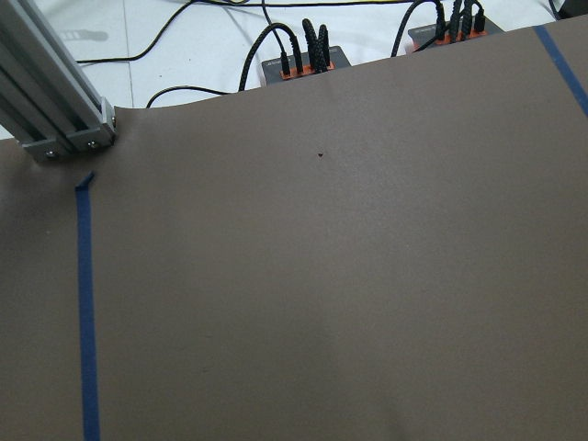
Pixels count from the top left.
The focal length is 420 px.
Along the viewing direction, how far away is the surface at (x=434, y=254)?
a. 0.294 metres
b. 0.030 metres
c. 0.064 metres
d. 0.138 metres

a

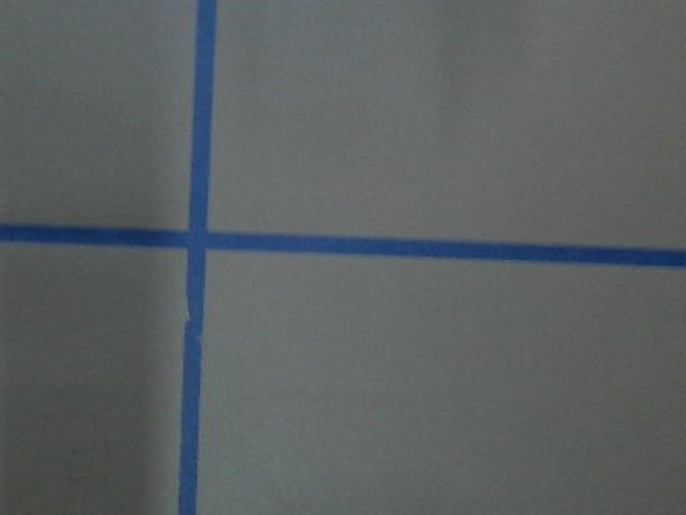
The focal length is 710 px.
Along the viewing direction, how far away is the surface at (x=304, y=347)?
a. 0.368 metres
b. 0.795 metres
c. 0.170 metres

a

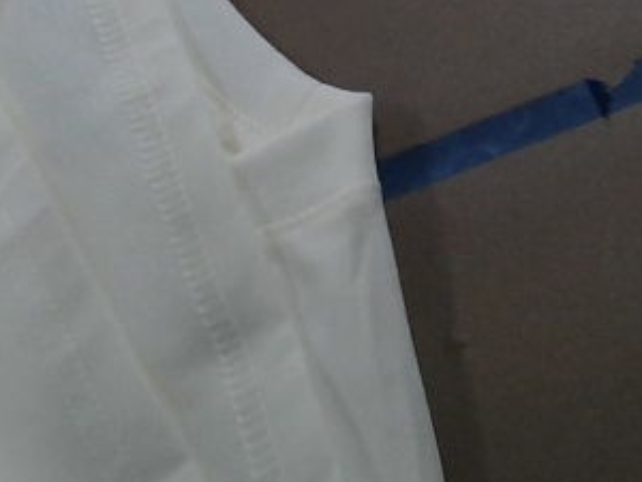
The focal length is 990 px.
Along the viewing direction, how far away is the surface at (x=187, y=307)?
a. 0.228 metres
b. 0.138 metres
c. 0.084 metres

a

